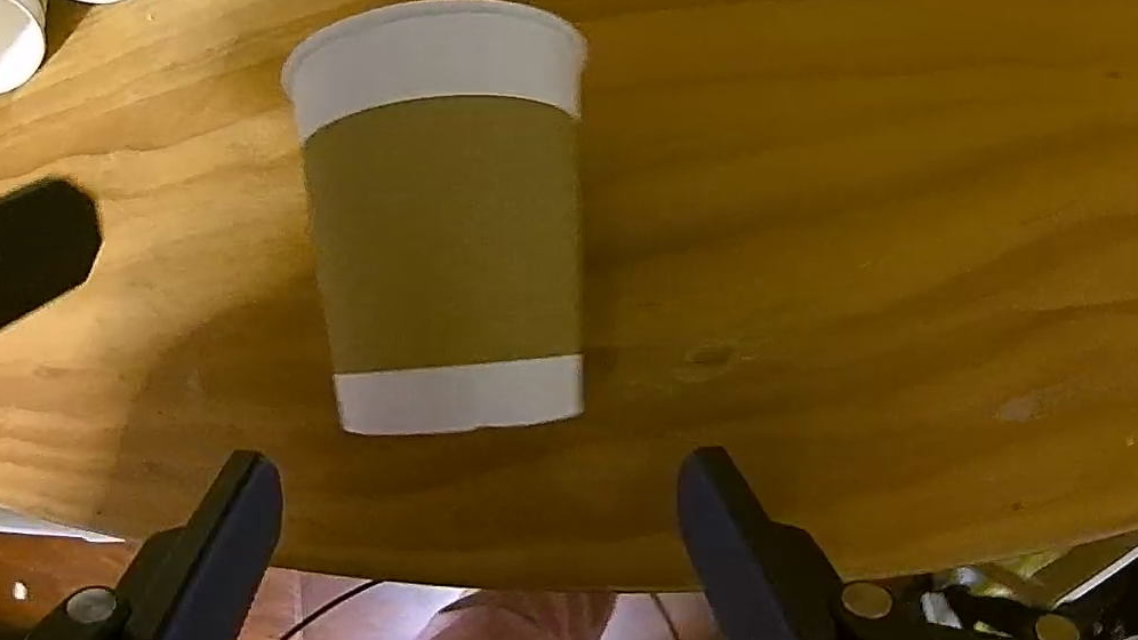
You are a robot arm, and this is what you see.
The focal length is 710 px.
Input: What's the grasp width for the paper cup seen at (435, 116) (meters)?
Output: 0.058 m or so.
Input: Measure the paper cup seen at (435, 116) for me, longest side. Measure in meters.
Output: It's about 0.085 m long.
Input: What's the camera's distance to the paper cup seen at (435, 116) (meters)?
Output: Looks like 0.134 m.
